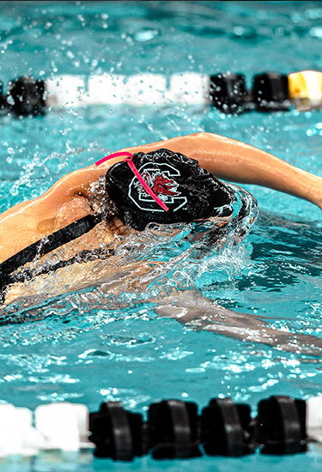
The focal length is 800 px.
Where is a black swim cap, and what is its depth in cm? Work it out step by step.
Pixel: (167, 187)
Opposite edges: (106, 185), (233, 196)
Apparent span = sqrt((233 - 106)^2 + (196 - 185)^2) = 127 px
Real span: about 22.0 cm
Distance = focal length * real span / apparent span = 800 * 22.0 / 127 = 138.6 cm
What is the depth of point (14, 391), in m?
1.253
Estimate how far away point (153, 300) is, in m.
1.436
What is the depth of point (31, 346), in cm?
134.6
